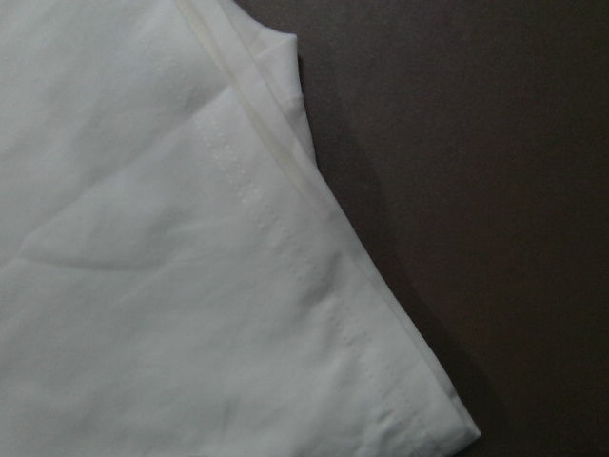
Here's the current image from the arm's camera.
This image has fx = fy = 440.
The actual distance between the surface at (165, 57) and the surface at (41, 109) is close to 2.2 in.
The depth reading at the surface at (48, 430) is 6.9 in.
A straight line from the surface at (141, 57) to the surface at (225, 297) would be 4.0 in long.
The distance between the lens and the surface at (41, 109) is 7.0 in.
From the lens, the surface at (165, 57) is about 6.8 in away.
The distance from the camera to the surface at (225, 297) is 6.7 in.
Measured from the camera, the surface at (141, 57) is 6.9 in away.
